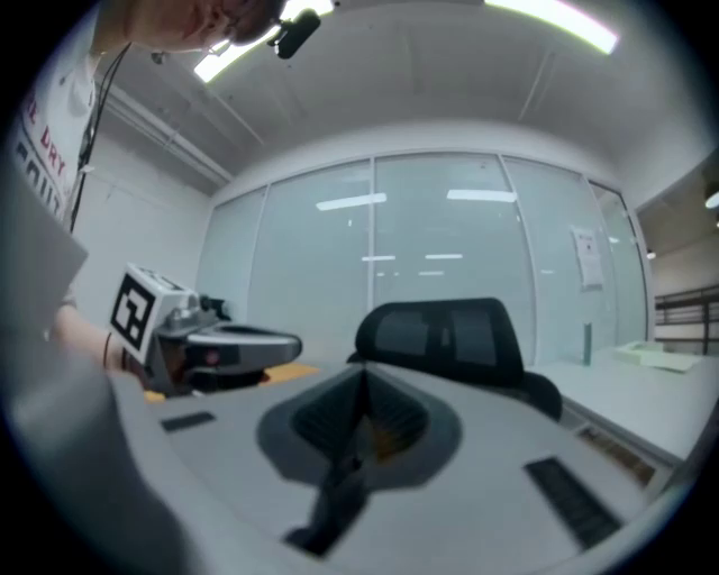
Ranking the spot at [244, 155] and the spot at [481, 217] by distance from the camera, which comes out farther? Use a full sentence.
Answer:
Of the pair the spot at [244, 155] and the spot at [481, 217], the one farther out is the spot at [244, 155].
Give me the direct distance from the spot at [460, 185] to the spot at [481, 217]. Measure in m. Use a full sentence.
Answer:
The spot at [481, 217] lies at a distance from the spot at [460, 185] of about 0.284 metres.
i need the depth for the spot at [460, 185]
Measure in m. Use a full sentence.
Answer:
The photo places the spot at [460, 185] at a depth of 1.025 metres.
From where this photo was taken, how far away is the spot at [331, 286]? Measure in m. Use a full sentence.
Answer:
The camera is separated from the spot at [331, 286] by 1.113 metres.
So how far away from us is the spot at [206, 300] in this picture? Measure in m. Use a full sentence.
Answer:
From the viewpoint of this photo, the spot at [206, 300] is 0.150 metres away.
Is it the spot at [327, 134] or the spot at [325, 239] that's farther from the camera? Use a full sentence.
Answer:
Measured from the camera, the farther of the spot at [327, 134] and the spot at [325, 239] is the spot at [327, 134].
